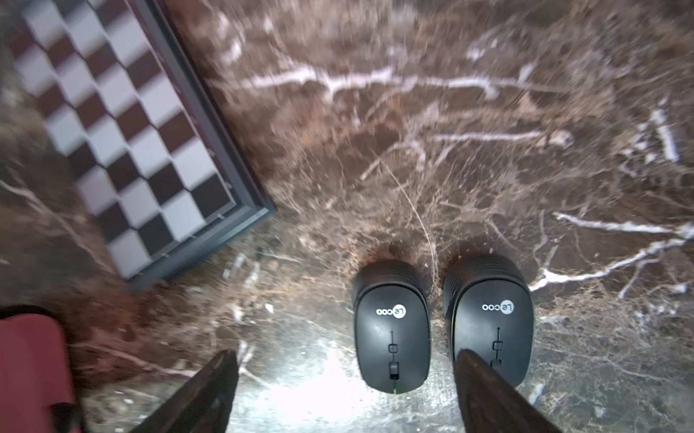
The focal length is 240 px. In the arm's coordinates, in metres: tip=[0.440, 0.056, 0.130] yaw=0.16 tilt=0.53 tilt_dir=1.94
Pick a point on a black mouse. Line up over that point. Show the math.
Black mouse: pixel (391, 313)
Where the gripper would land: (359, 300)
Error right in the image: about 0.023 m
Error up in the image: about -0.007 m
Image right, in the arm's axes = (cos(yaw), sin(yaw)) = (cos(0.16), sin(0.16)) = (0.987, 0.159)
Image up, in the arm's axes = (-sin(yaw), cos(yaw)) = (-0.159, 0.987)
Move = error right * image right + error up * image up = 0.023 * (0.987, 0.159) + (-0.007) * (-0.159, 0.987) = (0.024, -0.003) m
Target = tip + move = (0.440, 0.056) + (0.024, -0.003) = (0.464, 0.053) m
Distance to move = sqrt(0.024^2 + (-0.003)^2) = 0.024 m
Lined up to begin with (within 0.02 m)? 0.024 >= 0.02, so no
